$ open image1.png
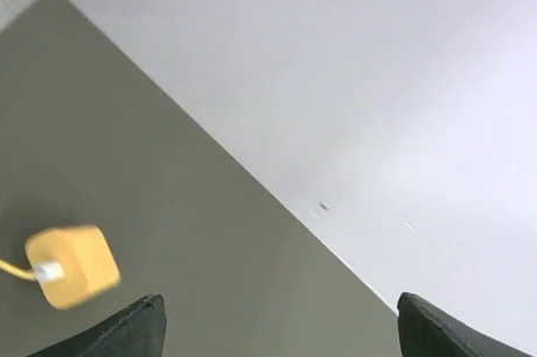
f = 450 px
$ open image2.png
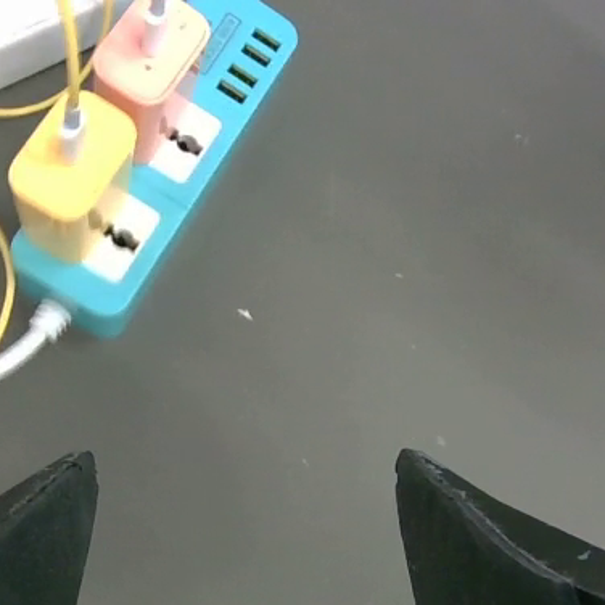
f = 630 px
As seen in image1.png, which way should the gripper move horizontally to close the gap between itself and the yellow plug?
Left
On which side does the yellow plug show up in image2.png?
Left
